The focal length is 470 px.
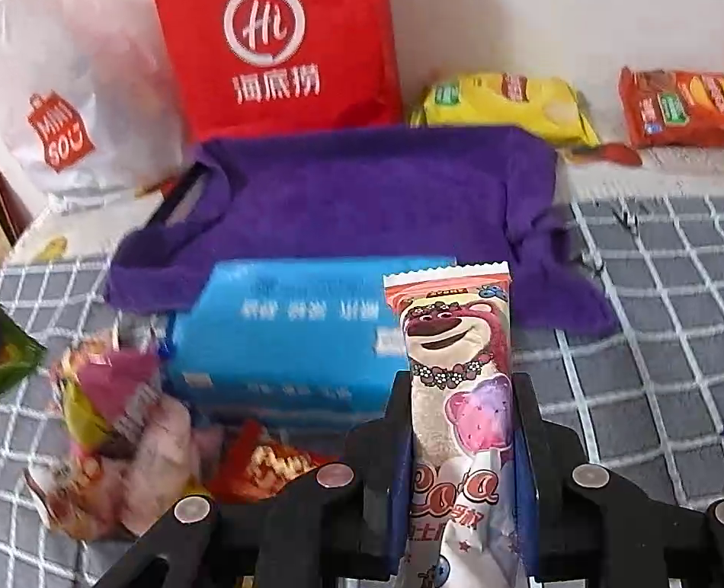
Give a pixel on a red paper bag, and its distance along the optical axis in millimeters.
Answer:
[286, 15], 377 millimeters

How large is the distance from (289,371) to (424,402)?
136mm

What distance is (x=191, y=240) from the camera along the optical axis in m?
0.408

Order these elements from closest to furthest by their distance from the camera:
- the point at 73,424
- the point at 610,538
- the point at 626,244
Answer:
the point at 610,538
the point at 73,424
the point at 626,244

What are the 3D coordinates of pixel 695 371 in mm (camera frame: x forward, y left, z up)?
(228, -196, -50)

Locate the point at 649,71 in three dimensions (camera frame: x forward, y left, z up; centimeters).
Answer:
(42.2, -32.1, 25.9)

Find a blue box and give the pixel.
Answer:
(294, 335)

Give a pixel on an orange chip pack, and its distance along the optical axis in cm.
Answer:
(690, 110), 38.7 cm

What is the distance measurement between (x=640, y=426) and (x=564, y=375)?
5.5cm

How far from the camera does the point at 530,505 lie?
0.240 ft

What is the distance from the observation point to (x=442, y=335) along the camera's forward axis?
11.4cm

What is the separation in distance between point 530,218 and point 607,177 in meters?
0.158

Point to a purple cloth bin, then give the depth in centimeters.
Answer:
(362,199), 40.6 centimeters

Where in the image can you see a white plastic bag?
[57,75]

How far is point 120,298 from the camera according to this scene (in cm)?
35.0

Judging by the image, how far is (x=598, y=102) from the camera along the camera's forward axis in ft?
1.604

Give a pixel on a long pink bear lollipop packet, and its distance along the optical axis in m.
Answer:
[457, 434], 0.092 m

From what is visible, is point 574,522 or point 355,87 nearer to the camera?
point 574,522

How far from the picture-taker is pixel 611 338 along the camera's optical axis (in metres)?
0.257

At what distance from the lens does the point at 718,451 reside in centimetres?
18.9

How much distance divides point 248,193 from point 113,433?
0.941 ft

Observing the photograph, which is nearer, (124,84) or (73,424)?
(73,424)

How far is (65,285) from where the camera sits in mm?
397
